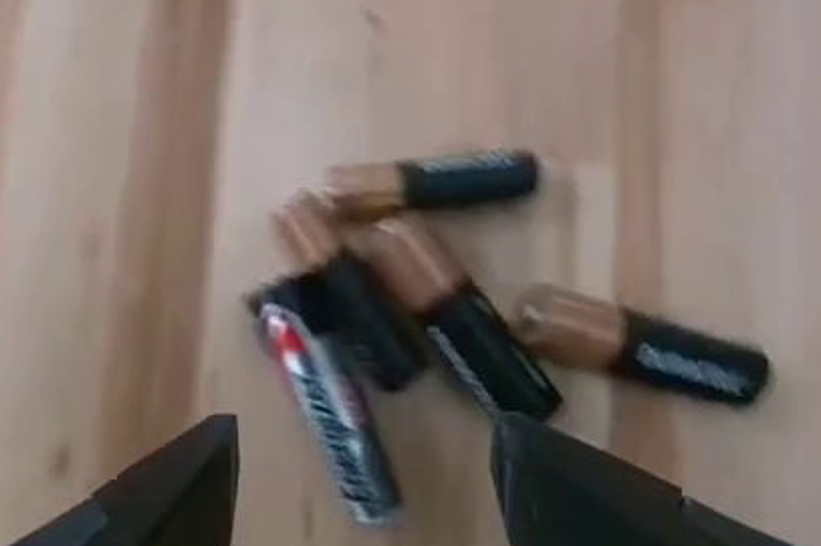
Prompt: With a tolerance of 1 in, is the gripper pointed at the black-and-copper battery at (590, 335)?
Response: Nope

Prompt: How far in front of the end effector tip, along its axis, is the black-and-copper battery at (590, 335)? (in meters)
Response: 0.028

